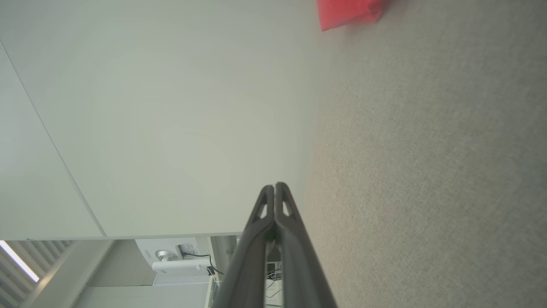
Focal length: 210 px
What's nearer the camera in this picture, the point near (348, 13) or the surface at (423, 56)?
=> The surface at (423, 56).
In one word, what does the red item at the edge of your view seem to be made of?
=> Fabric
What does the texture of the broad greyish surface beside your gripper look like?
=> It has a fine, speckled texture with no bold pattern.
The surface at (459, 208) — depth?
=> 129 mm.
Distance from the surface at (154, 155) to the surface at (222, 161)?
=> 262 mm.
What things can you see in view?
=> I can see dark gripper fingers, a greyish speckled surface, part of a red item, large pale panels, and some white equipment with cables in the background.
